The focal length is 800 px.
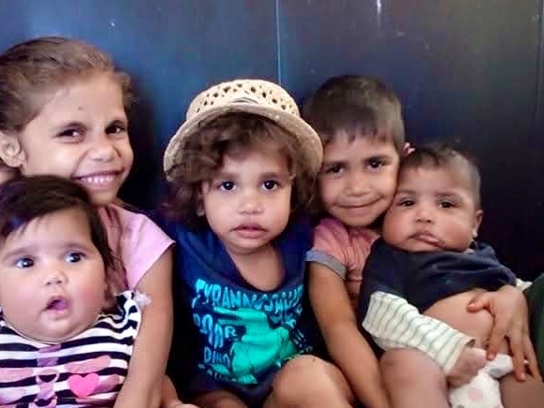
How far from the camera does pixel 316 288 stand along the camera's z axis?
1.32 meters

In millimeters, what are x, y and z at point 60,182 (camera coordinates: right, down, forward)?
(-304, -30, 1154)

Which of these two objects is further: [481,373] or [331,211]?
[331,211]

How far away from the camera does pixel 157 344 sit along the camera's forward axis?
3.89 ft

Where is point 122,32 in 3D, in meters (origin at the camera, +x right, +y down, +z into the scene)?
(-0.26, -0.30, 1.42)

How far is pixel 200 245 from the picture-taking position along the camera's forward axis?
1294mm

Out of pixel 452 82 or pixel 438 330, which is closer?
pixel 438 330

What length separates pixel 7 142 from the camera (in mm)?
1232

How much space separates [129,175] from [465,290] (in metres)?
0.63

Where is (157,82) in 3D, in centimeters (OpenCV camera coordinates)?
(-21, -22, 145)

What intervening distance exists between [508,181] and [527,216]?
0.09m

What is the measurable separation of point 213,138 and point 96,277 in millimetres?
272

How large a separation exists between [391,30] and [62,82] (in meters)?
0.65

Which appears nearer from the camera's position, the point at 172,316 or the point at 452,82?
the point at 172,316

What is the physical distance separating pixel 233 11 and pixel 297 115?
31cm

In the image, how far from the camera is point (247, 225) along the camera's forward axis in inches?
47.8

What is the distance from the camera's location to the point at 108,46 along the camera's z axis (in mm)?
1416

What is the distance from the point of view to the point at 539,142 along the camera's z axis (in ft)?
5.30

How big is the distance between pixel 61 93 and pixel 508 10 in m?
0.88

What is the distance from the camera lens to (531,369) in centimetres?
120

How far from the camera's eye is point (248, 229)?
48.1 inches
